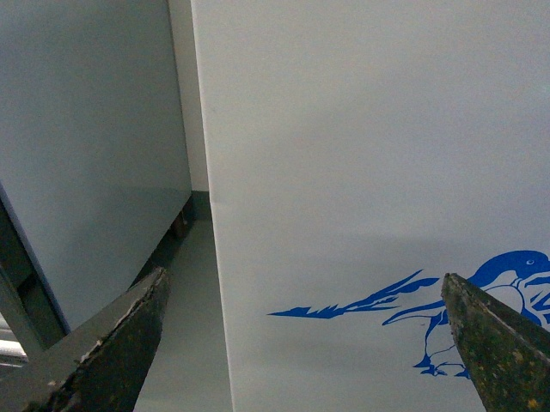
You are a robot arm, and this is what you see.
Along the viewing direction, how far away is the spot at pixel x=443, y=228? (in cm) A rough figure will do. 21
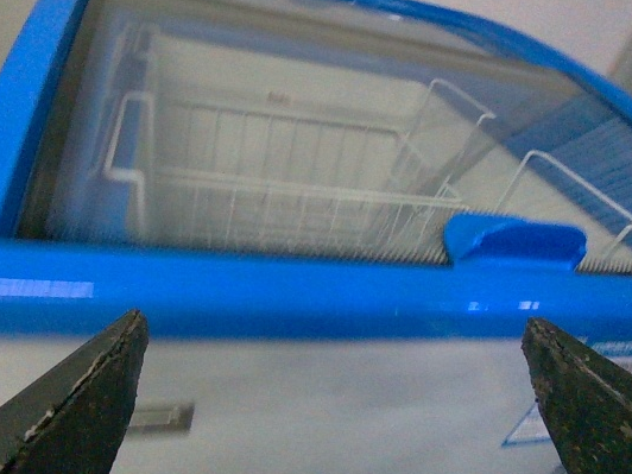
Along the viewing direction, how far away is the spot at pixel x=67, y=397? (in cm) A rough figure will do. 7
